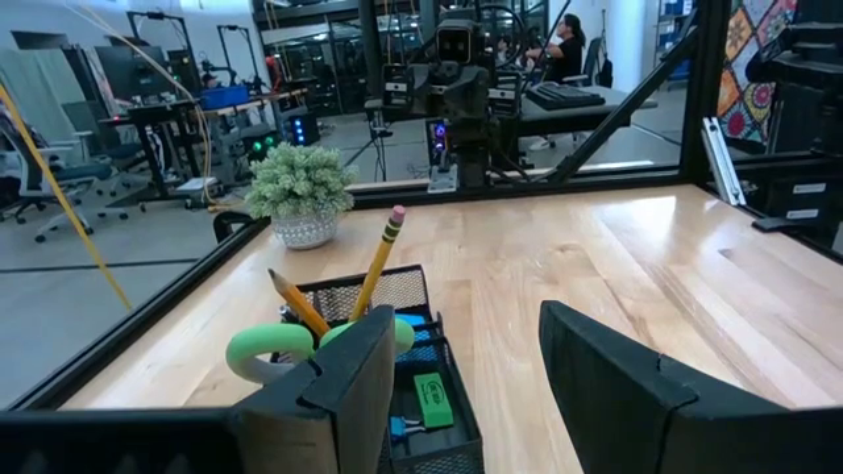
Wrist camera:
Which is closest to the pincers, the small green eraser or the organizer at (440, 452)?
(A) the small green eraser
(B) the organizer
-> (B) the organizer
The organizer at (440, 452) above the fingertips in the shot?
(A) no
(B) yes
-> (A) no
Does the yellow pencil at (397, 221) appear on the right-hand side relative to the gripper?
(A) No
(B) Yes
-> (A) No
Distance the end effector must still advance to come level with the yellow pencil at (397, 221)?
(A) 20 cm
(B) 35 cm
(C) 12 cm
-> (C) 12 cm
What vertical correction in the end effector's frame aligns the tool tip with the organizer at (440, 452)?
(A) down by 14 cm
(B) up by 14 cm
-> (A) down by 14 cm
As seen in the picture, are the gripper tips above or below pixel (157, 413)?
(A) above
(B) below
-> (A) above
